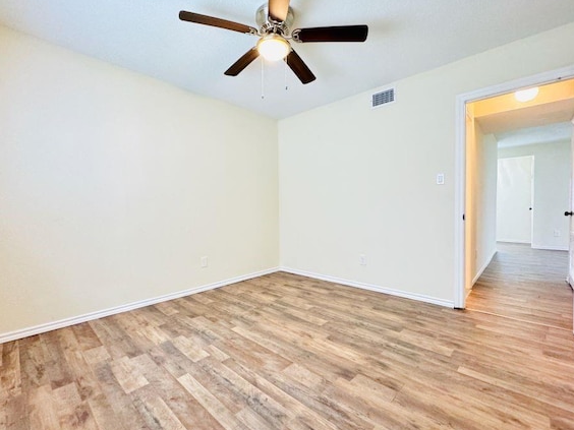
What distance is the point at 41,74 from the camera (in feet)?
6.98

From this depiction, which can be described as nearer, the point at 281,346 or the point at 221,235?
the point at 281,346

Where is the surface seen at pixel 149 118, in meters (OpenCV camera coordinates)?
(-1.49, -1.04, 2.77)

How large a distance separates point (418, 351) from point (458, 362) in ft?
0.76

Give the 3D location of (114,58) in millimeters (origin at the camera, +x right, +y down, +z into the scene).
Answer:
(-1629, -1473, 2405)

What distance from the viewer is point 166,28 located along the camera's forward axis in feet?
6.64

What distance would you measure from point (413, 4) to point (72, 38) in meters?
2.65

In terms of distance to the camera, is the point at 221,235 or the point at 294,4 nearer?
the point at 294,4

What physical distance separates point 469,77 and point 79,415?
149 inches

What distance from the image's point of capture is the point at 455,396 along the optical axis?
4.74 ft

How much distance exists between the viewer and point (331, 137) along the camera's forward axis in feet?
11.8

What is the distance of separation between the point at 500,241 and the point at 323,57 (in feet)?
23.9

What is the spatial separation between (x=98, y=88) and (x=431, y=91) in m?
3.28

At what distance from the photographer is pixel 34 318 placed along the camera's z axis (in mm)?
2098

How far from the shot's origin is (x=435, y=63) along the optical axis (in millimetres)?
2609

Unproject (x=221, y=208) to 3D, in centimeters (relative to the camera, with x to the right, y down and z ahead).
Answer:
(-88, -8, 345)

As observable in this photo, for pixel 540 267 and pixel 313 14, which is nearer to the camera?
pixel 313 14

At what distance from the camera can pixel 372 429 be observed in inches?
48.5

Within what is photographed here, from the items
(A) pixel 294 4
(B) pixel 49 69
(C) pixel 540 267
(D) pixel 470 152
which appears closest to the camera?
(A) pixel 294 4

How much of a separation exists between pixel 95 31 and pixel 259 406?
291 centimetres

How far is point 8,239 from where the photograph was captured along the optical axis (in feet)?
6.51

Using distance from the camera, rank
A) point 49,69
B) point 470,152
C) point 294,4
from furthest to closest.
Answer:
point 470,152 > point 49,69 > point 294,4

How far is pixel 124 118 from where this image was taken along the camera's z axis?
8.53 feet
